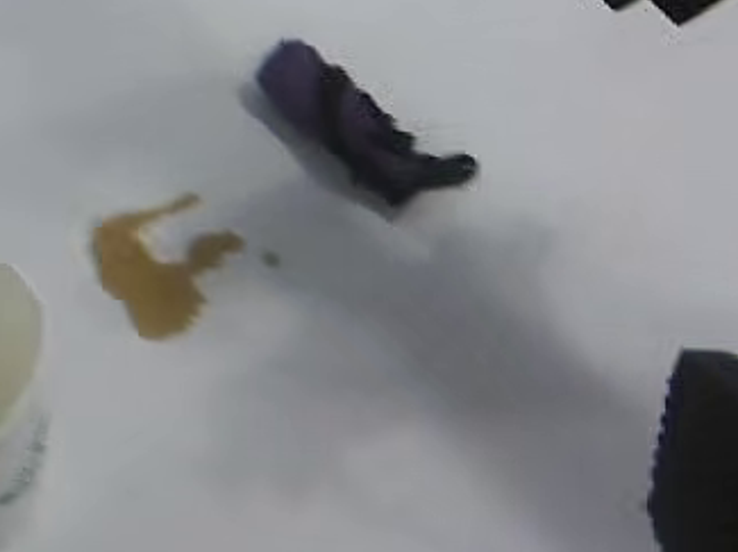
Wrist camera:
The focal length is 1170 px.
i need the depth for the spot at column 489, row 405 Around 587 millimetres.
does the camera sit more than 460 millimetres from the spot at column 241, row 169 Yep
I'm trying to figure out if the spot at column 319, row 221 or the spot at column 448, row 528 is closer to the camera. Which? The spot at column 448, row 528 sits closer.
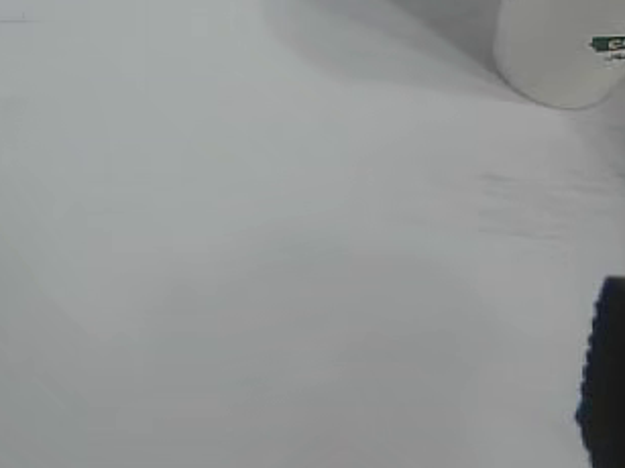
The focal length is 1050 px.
i need the depth for the spot at column 188, row 41 Around 471 millimetres.
does the camera sit more than 700 millimetres from the spot at column 60, row 322 Nope
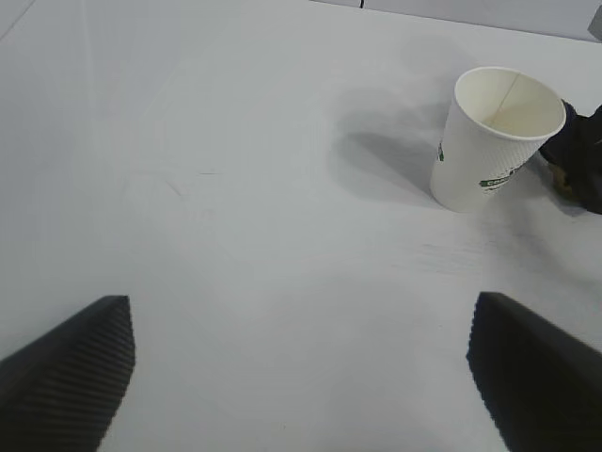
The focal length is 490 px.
i need the depth for the spot at column 569, row 306 Around 424 millimetres.
does the camera sit more than 200 millimetres from the spot at column 575, row 181 Yep
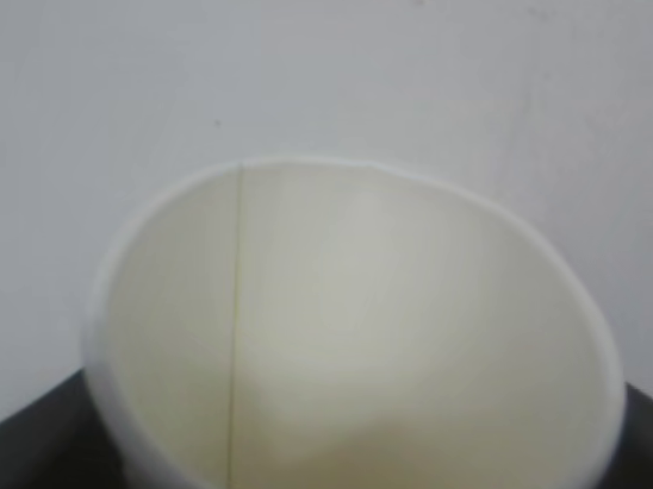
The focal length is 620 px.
i need the depth for the spot at column 490, row 187 Around 174 millimetres.
does the camera sit more than 70 millimetres from the spot at column 603, row 87 Yep
